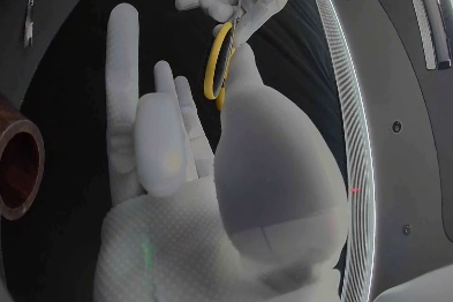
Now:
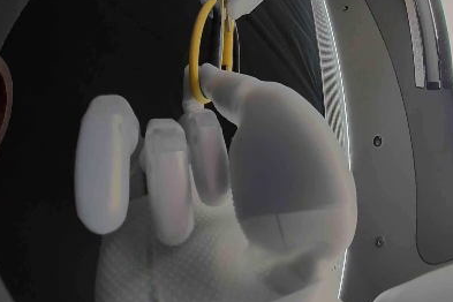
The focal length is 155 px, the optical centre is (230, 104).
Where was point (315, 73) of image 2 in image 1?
[327, 68]
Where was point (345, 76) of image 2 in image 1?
[357, 66]
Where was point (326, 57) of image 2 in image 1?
[336, 49]
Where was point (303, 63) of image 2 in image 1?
[314, 61]
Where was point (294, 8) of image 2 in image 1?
[299, 7]
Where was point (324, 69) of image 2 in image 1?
[336, 63]
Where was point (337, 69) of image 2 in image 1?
[348, 60]
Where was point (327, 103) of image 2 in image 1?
[343, 96]
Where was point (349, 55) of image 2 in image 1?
[359, 44]
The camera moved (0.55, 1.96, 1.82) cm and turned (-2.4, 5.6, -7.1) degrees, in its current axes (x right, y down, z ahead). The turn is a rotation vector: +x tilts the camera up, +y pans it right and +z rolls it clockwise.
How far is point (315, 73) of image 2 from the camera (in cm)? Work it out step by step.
In image 1: (327, 68)
Lens distortion: too large to triangulate
Depth ≈ 149.6 cm
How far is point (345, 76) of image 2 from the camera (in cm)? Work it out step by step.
In image 1: (357, 66)
Lens distortion: too large to triangulate
Depth ≈ 133.8 cm
